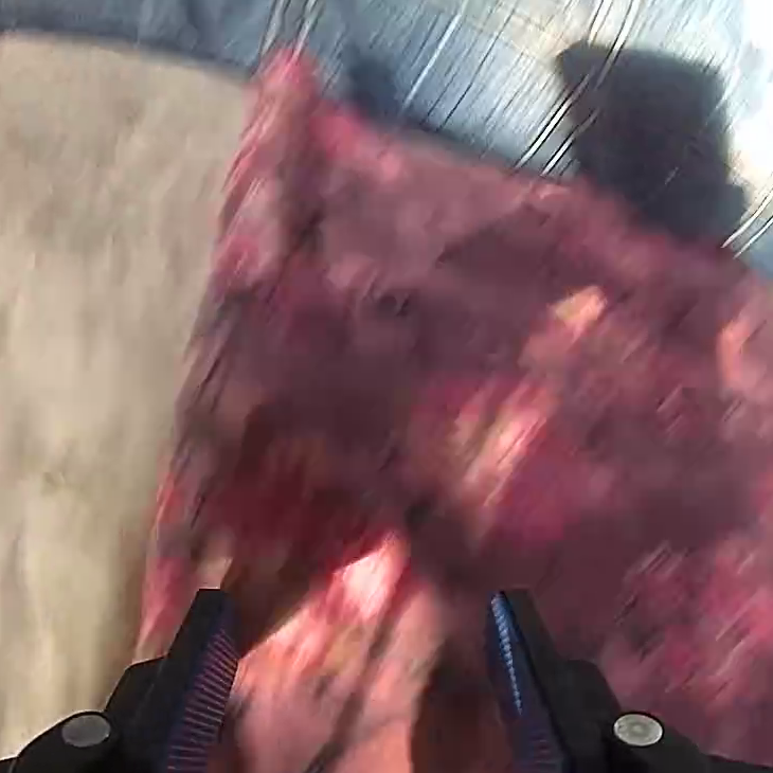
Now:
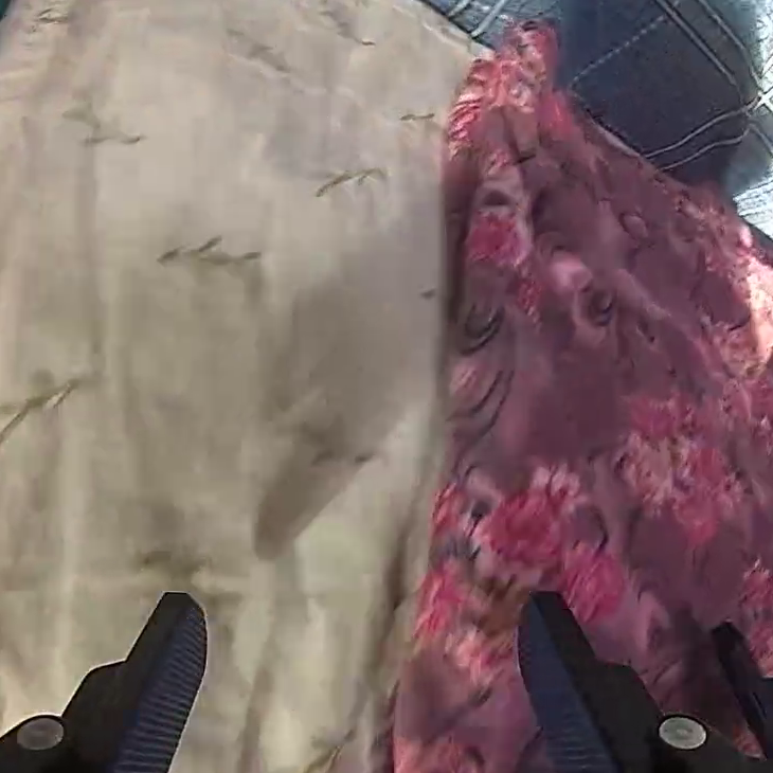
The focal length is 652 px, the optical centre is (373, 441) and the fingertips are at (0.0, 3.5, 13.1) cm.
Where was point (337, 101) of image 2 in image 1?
[109, 175]
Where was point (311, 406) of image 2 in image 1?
[44, 444]
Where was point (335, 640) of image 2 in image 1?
[62, 658]
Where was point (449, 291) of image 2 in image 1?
[208, 319]
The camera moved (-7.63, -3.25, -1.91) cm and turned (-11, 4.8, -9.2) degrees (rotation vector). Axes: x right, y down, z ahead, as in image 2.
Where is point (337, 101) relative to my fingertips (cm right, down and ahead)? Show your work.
Same point in image 1: (109, 175)
Lens distortion: too large to triangulate
Estimated depth: about 17.8 cm
Right of the camera: about -1.1 cm
Down from the camera: about -10.3 cm
From the fingertips = (right, down, depth) - fingertips = (-1.1, -10.3, 17.8) - (0.0, 3.5, 13.1) = (-1.1, -13.8, 4.7) cm
Between the fingers? no
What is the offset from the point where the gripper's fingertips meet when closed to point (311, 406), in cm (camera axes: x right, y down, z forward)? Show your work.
Same point in image 1: (44, 444)
Lens distortion: too large to triangulate
Estimated depth: about 15.9 cm
Right of the camera = (x - centre x) * depth / focal length = (311 - 373) * 15.9 / 652 = -1.5 cm
Down from the camera = (y - centre y) * depth / focal length = (406 - 441) * 15.9 / 652 = -0.9 cm
From the fingertips = (right, down, depth) - fingertips = (-1.5, -0.9, 15.9) - (0.0, 3.5, 13.1) = (-1.5, -4.4, 2.8) cm
Between the fingers? no
